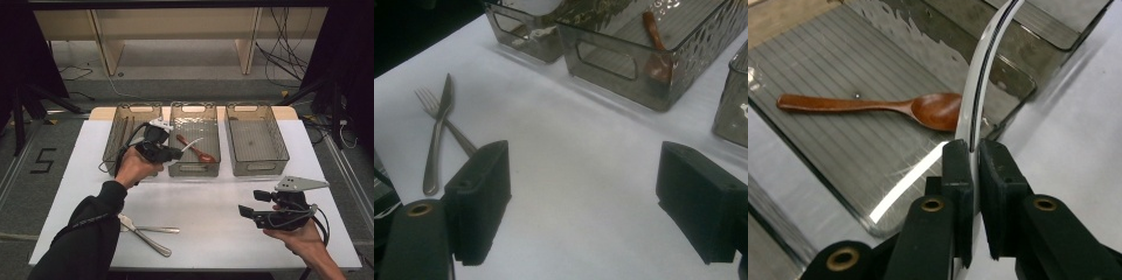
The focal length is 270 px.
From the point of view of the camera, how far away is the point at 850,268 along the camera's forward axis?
5.4 centimetres

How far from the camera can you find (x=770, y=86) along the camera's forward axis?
26.0 centimetres

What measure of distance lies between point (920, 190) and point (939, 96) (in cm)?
8.7

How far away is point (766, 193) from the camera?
217mm

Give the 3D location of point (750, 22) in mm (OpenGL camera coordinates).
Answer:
(-180, 116, -276)

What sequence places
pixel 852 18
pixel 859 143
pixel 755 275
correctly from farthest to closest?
pixel 852 18 → pixel 859 143 → pixel 755 275

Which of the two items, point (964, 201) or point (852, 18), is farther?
point (852, 18)

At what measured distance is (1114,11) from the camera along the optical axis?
14.80 inches

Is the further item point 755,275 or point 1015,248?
point 755,275

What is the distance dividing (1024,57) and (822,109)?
188 mm

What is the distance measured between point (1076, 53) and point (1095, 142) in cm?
12.6

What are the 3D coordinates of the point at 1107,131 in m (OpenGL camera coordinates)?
(0.184, 0.009, -0.278)

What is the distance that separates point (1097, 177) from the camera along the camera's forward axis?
0.25m

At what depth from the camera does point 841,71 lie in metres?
0.28

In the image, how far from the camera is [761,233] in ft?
0.67

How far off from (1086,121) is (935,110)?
6.50 inches

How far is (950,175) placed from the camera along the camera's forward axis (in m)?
0.08

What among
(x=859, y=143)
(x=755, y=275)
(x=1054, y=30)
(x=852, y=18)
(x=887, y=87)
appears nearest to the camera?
(x=755, y=275)

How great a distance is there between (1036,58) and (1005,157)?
0.18 meters

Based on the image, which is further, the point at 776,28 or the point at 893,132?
the point at 776,28

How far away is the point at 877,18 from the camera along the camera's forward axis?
314mm

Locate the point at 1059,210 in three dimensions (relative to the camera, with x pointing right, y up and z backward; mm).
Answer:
(31, -18, -65)

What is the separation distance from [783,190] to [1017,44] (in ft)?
0.76
